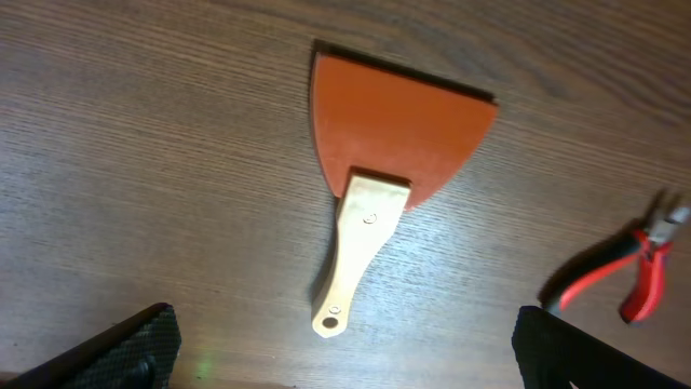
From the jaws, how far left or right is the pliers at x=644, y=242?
19.8 cm to the right
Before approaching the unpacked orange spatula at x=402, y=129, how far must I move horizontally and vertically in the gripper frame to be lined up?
3.0 cm to the right and 2.6 cm up
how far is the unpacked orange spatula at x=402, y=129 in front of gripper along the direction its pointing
approximately 10.8 cm
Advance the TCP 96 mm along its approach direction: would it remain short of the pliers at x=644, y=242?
yes
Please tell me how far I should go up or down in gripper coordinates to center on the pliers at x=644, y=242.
5.4 cm down
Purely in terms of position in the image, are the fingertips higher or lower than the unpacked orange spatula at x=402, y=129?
lower
